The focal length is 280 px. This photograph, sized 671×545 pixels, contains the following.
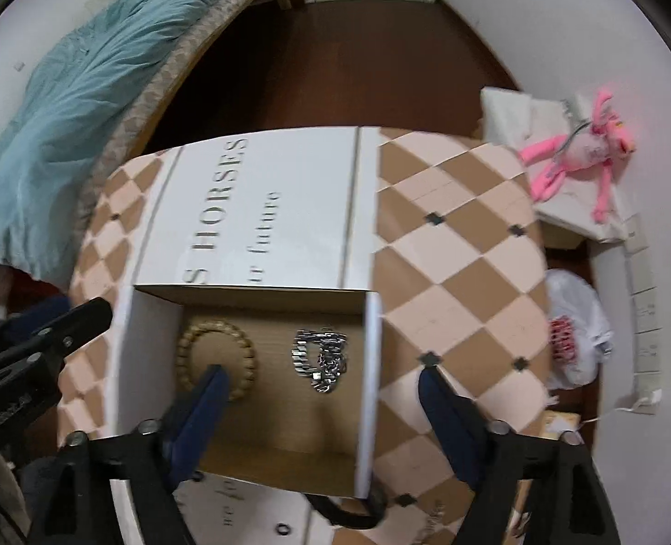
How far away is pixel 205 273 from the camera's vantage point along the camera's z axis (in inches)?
9.75

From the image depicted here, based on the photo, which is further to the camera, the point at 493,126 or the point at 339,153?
the point at 493,126

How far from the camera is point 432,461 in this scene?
177 millimetres

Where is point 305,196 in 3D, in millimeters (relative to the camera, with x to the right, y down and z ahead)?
(-28, -71, 259)

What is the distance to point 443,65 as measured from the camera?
0.961m

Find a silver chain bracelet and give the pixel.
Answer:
(322, 360)

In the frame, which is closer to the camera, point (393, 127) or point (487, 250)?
point (487, 250)

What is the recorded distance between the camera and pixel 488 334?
0.203m

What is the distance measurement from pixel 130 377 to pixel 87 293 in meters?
0.201

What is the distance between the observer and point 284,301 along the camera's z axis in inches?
7.50

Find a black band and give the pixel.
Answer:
[348,514]

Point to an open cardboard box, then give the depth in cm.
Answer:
[373, 348], 14.3 cm

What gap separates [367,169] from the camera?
0.859 ft

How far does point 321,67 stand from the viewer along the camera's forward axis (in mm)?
1005

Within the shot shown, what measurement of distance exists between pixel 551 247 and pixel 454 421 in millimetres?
741

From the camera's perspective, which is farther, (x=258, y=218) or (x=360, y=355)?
(x=258, y=218)

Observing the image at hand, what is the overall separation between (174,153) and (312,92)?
2.804 ft

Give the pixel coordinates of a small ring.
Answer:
(282,529)

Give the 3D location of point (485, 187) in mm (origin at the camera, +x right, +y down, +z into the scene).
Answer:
(148, -86, 244)

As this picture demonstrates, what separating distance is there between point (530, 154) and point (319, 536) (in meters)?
0.779

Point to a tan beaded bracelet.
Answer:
[217, 353]

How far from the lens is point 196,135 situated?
0.948m

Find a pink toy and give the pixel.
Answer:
[573, 150]
